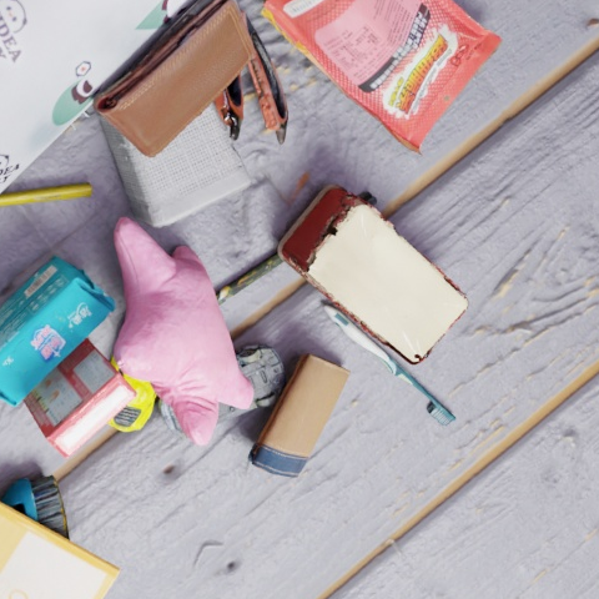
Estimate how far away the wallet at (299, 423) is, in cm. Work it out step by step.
Edges: (327, 360), (271, 473)
Actual size ≈ 11.5 cm
Size in the image = √((327 - 271)² + (473 - 360)²) = 126 px
Focal length ≈ 1150 px
Depth = focal length × actual size / size in the image = 1150 × 11.5 / 126 = 105.0 cm
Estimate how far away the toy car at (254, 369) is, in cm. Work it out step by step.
Edges: (167, 425), (282, 361)
Actual size ≈ 11.9 cm
Size in the image = √((282 - 167)² + (425 - 361)²) = 132 px
Depth = focal length × actual size / size in the image = 1150 × 11.9 / 132 = 103.7 cm
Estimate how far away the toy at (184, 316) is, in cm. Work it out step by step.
Edges: (119, 218), (206, 445)
Actual size ≈ 19.9 cm
Size in the image = √((206 - 119)² + (445 - 218)²) = 243 px
Depth = focal length × actual size / size in the image = 1150 × 19.9 / 243 = 94.2 cm
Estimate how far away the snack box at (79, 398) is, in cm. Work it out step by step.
Edges: (43, 435), (114, 367)
Actual size ≈ 8.0 cm
Size in the image = √((114 - 43)² + (435 - 367)²) = 98 px
Depth = focal length × actual size / size in the image = 1150 × 8.0 / 98 = 93.9 cm
